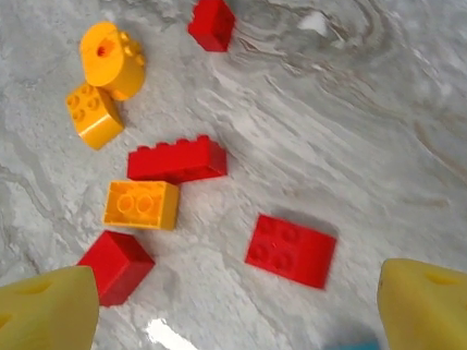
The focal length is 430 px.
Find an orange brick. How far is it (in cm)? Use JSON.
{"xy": [142, 204], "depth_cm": 29.5}
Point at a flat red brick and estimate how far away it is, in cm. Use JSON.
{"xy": [291, 249], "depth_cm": 24.9}
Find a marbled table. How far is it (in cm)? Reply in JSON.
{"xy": [405, 110], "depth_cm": 26.9}
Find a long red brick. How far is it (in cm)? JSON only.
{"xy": [176, 159], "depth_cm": 28.4}
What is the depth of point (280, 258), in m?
0.25
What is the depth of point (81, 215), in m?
0.34
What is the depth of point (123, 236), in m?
0.30
